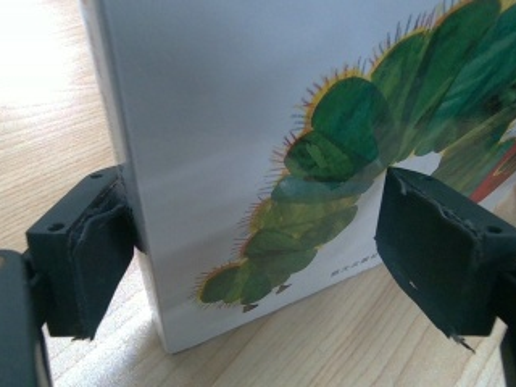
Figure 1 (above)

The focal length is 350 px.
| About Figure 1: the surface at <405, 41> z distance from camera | 7 cm |
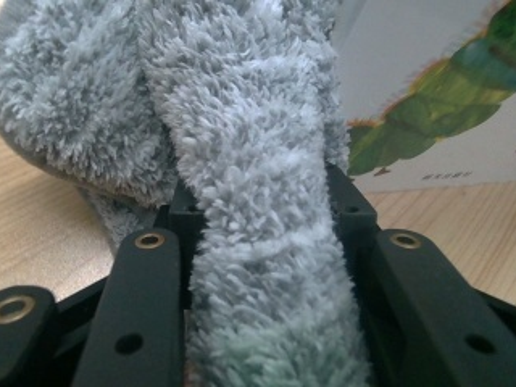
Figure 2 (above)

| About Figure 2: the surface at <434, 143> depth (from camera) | 13 cm |
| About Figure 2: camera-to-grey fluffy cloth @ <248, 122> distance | 7 cm |
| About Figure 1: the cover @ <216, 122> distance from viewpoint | 6 cm |
